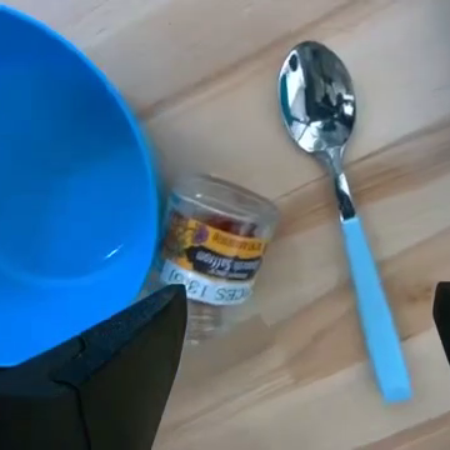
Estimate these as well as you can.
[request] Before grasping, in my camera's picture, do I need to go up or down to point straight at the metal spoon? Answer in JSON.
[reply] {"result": "up"}
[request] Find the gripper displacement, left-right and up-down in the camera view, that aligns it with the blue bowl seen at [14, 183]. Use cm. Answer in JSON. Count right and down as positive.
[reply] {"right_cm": -12.2, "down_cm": -1.5}
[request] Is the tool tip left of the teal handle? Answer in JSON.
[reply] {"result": true}
